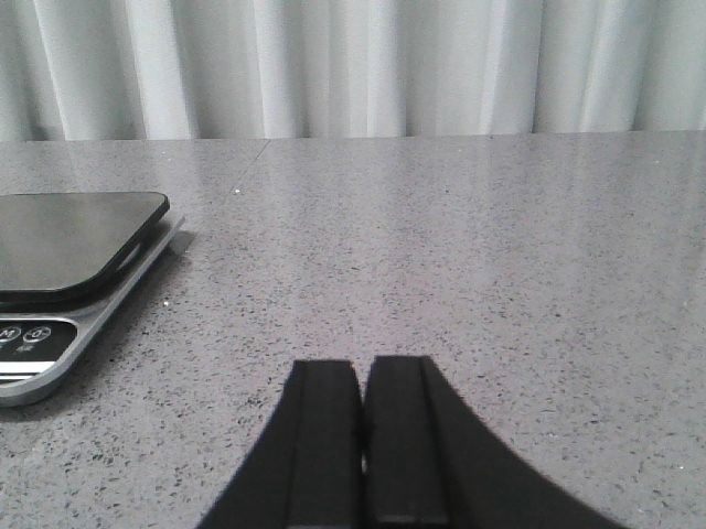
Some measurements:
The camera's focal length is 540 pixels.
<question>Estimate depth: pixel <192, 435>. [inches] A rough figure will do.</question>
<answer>9 in</answer>
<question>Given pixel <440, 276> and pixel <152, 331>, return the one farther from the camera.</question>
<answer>pixel <440, 276></answer>
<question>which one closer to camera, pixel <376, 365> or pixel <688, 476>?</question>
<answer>pixel <376, 365></answer>
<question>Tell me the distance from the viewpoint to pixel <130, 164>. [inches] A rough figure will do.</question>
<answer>23 in</answer>
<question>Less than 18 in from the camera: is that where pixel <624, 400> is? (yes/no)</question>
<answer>yes</answer>
